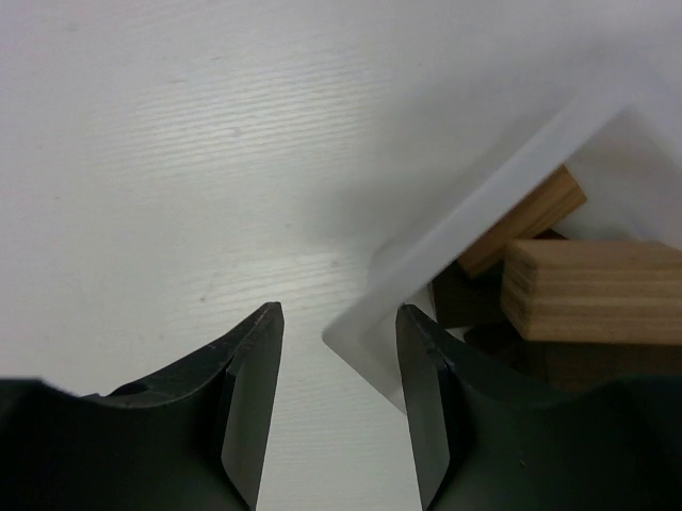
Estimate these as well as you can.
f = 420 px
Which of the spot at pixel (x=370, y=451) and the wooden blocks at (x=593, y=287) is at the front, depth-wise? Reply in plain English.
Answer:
The wooden blocks at (x=593, y=287), I think.
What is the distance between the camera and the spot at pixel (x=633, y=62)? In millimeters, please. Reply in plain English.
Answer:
It's 170 mm away.
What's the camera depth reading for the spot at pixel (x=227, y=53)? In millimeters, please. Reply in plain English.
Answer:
Roughly 185 mm from the viewpoint.
